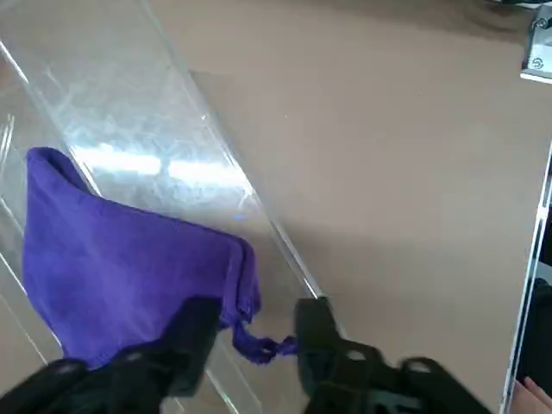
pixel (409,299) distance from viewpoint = 34.5 centimeters
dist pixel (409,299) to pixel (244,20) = 32.8 centimeters
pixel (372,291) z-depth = 34.2 centimeters
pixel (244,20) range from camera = 32.6 centimeters
